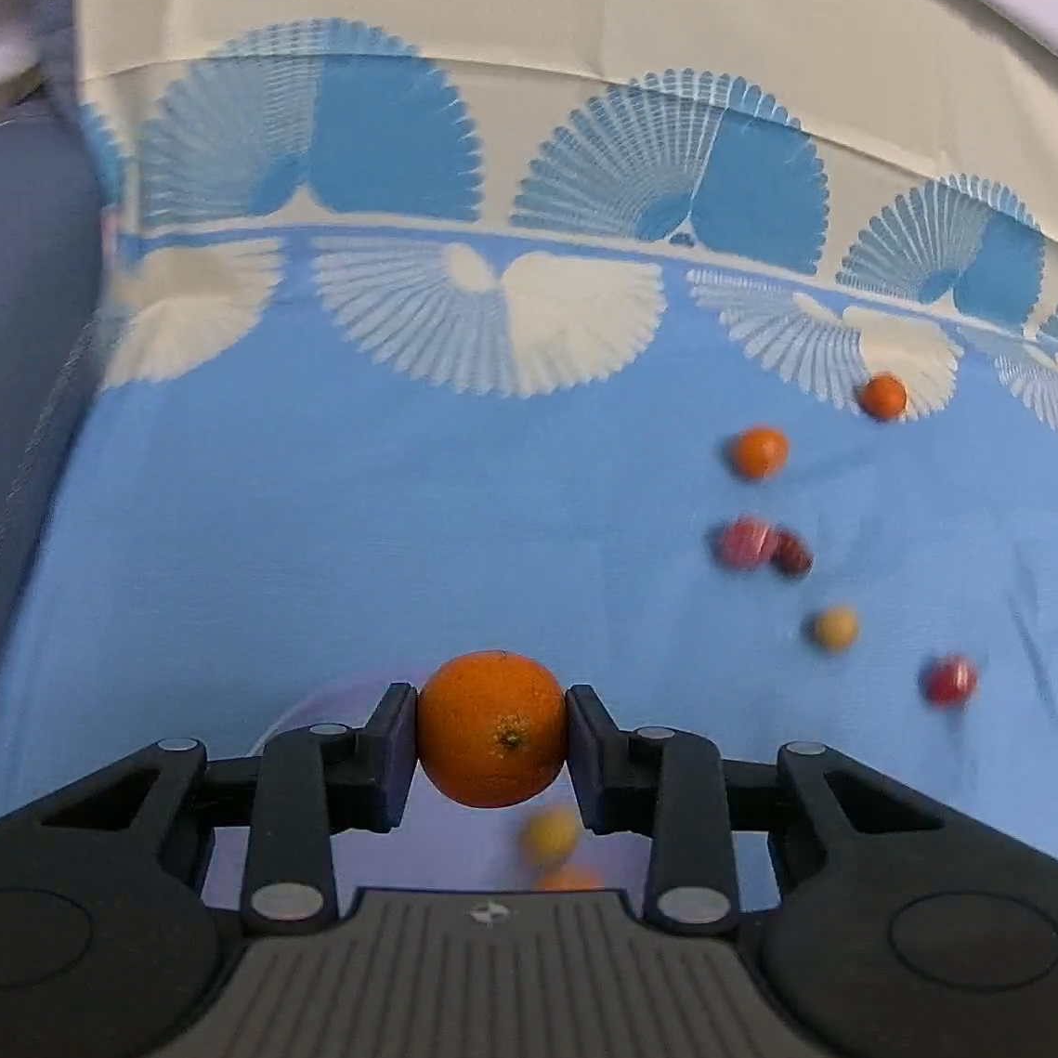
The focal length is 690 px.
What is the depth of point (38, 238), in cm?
35.0
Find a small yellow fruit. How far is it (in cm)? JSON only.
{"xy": [552, 833], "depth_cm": 28.0}
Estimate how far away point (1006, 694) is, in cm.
34.8
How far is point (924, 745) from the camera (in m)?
0.330
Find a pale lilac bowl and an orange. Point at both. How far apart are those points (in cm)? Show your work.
Pale lilac bowl: pixel (331, 703), depth ≈ 30.5 cm
Orange: pixel (493, 728), depth ≈ 13.2 cm
Difference in the image plane ≈ 8.5 cm
Depth difference = 30.5 − 13.2 = 17.3 cm
Straight-line distance = √(difference in the image plane² + depth difference²) = √(8.5² + 17.3²) = 19.3 cm
